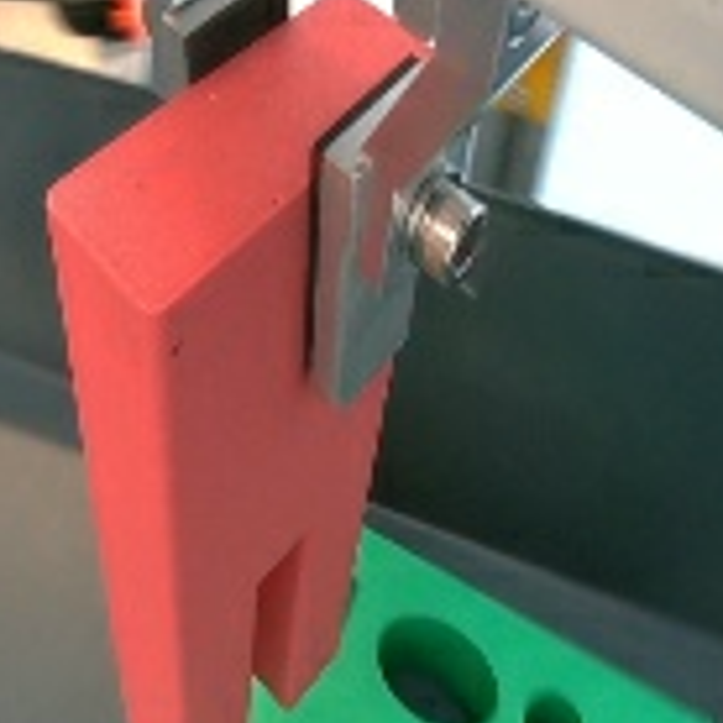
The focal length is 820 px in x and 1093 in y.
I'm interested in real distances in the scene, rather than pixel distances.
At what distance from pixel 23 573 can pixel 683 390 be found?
0.339 meters

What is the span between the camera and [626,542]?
0.436 meters

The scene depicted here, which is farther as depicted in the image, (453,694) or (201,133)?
(453,694)

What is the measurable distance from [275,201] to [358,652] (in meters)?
0.277

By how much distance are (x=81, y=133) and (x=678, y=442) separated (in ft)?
1.022

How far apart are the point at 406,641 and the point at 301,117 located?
299 mm

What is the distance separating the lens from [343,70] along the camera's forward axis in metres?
0.133

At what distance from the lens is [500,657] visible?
0.376 m

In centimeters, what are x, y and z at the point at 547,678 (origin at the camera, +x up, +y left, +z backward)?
(-10.7, -8.3, -37.3)

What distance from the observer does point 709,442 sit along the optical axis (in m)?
0.397

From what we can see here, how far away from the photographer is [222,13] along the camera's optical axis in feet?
0.429

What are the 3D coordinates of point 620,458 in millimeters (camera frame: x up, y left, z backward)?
(-36, -124, -414)

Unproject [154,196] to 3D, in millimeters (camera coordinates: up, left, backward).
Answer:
(18, 30, -119)

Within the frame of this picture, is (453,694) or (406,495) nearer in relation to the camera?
(453,694)

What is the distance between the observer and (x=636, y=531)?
1.413 feet

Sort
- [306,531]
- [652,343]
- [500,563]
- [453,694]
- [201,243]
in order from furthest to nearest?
1. [500,563]
2. [453,694]
3. [652,343]
4. [306,531]
5. [201,243]

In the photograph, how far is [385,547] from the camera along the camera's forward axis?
397 millimetres

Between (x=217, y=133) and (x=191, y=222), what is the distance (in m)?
0.014

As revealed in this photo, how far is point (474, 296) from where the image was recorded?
397 millimetres

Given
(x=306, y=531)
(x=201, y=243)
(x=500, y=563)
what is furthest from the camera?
(x=500, y=563)

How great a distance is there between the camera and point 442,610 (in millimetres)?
384

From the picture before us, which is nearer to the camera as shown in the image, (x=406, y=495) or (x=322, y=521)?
(x=322, y=521)

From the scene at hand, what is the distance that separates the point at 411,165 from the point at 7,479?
39.7 centimetres
